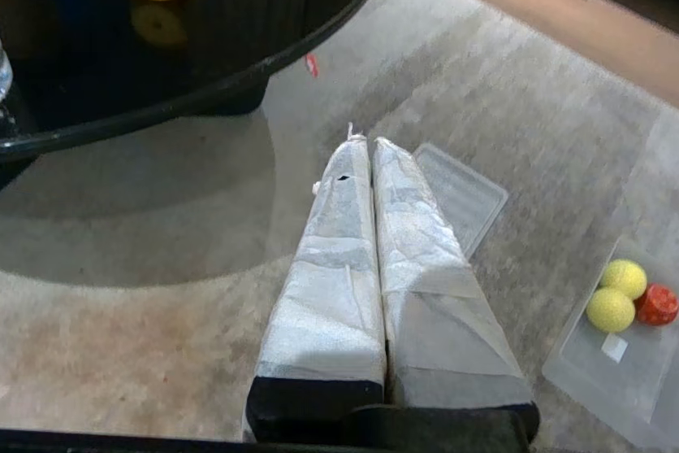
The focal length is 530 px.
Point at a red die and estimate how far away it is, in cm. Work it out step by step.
Position in the image: (659, 302)
Edges: (646, 324), (669, 289)
Span in pixels = sqrt((669 - 646)**2 + (324 - 289)**2) = 42 px
Physical span ~ 6.6 cm
Depth = focal length * physical span / span in pixels = 530 * 6.6 / 42 = 83.3 cm
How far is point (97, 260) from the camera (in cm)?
78.0
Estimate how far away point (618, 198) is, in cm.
100.0
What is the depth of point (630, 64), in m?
1.277
